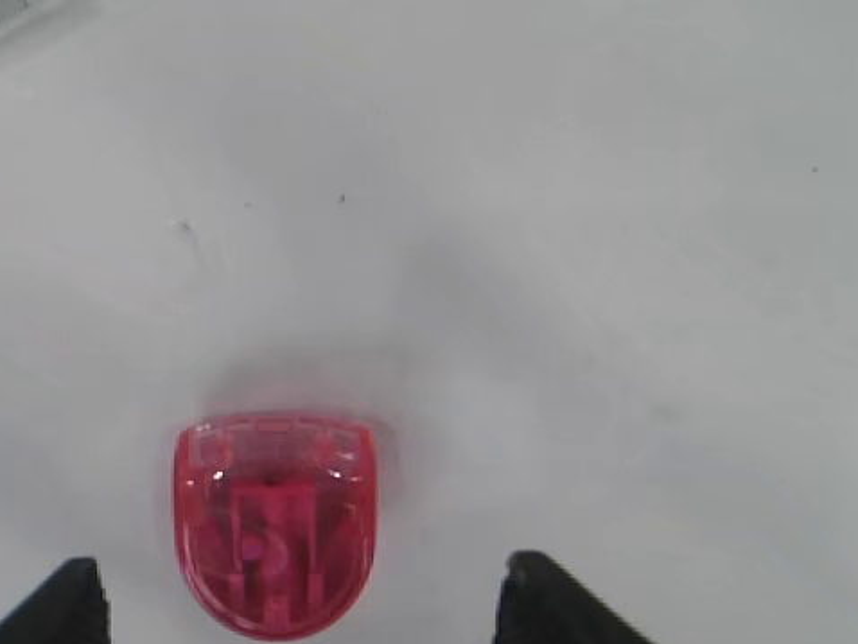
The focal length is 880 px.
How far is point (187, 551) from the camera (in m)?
0.158
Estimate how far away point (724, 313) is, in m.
0.161
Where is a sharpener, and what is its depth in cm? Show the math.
Position in the image: (273, 522)
Edges: (275, 411), (275, 641)
Size in the image = 641 - 411 = 230 px
True size ≈ 4.2 cm
Distance from the camera = focal length · true size / size in the image = 880 · 4.2 / 230 = 16.1 cm
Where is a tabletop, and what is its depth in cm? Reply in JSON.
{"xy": [591, 235], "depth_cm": 15.7}
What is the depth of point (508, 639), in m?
0.112
